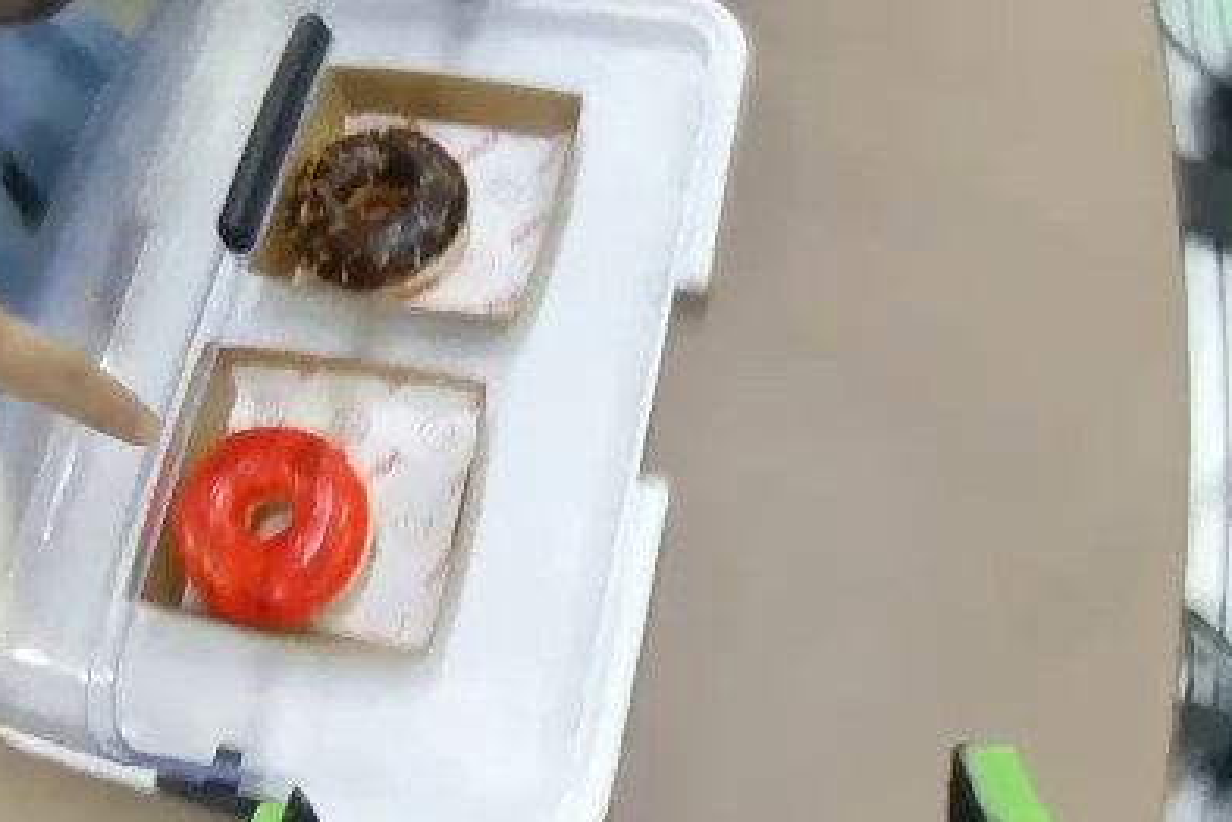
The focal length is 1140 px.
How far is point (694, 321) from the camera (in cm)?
53.6
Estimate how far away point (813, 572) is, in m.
0.490
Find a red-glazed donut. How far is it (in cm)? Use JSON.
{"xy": [274, 506], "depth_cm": 50.9}
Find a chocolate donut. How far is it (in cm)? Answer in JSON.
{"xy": [380, 202], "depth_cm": 54.5}
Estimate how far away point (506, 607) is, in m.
0.494
